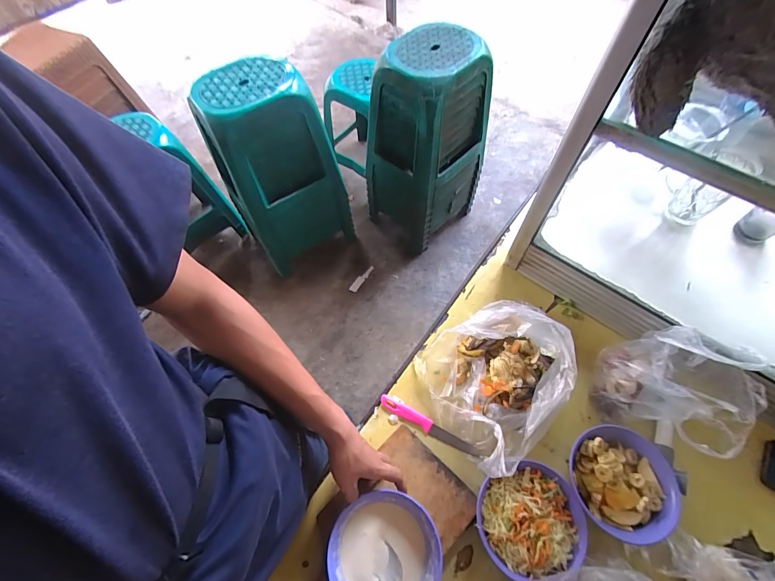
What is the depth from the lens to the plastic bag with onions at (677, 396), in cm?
53.1
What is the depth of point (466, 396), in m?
0.492
